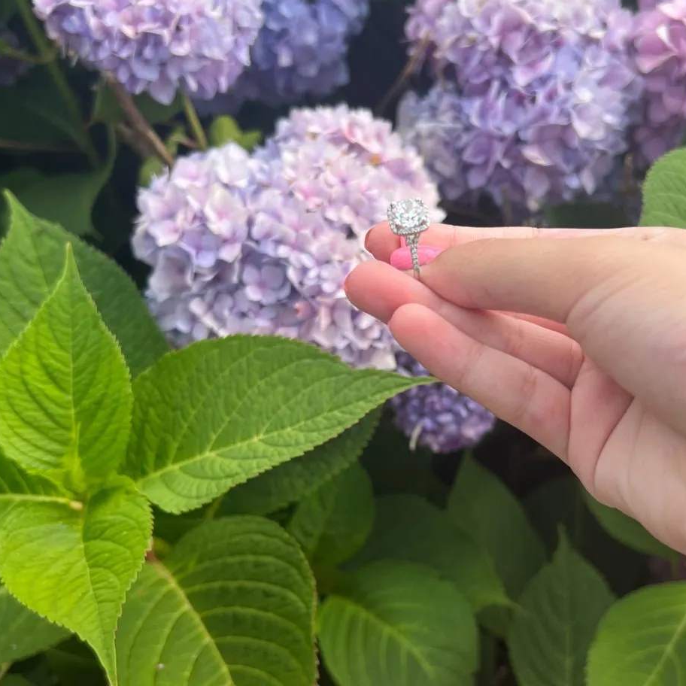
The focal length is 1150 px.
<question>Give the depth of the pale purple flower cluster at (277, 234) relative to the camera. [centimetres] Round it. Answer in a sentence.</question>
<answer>Relative to the camera, the pale purple flower cluster at (277, 234) sits at a depth of 52 cm.</answer>
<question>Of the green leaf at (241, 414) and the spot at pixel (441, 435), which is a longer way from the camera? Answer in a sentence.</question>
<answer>Comparing the spot at pixel (441, 435) and the green leaf at (241, 414), the more distant object is the spot at pixel (441, 435).</answer>
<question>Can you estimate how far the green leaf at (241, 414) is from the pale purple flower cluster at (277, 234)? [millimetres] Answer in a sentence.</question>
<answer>From the pale purple flower cluster at (277, 234) to the green leaf at (241, 414) it is 85 mm.</answer>
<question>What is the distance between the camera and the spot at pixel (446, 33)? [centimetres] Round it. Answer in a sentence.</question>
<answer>Measured from the camera, the spot at pixel (446, 33) is 60 cm away.</answer>
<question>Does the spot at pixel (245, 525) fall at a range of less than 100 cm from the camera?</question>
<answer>Yes.</answer>
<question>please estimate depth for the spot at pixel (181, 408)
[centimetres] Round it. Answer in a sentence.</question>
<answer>The spot at pixel (181, 408) is at a depth of 48 cm.</answer>
